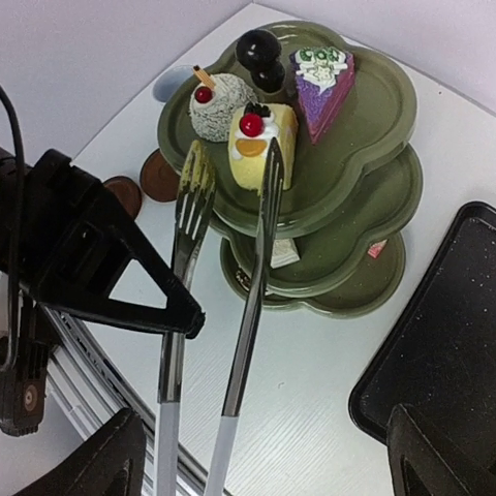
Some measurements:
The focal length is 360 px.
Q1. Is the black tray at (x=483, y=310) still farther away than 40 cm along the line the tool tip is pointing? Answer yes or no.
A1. No.

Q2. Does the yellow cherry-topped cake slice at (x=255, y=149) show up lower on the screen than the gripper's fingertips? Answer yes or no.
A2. No.

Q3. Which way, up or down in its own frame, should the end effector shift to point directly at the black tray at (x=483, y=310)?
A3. Down.

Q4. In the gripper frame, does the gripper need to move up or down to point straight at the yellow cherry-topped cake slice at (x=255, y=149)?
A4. Up.

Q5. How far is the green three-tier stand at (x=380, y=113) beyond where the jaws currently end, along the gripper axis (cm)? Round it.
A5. 20 cm.

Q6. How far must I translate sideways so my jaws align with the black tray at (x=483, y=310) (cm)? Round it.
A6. Right: 29 cm.

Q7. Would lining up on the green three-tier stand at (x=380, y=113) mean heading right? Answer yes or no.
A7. Yes.

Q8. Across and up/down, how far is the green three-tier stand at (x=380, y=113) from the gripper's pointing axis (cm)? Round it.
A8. Right: 8 cm; up: 7 cm.

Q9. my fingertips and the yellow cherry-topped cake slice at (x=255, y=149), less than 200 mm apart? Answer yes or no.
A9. Yes.

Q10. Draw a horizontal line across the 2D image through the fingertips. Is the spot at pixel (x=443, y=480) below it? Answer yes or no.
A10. Yes.

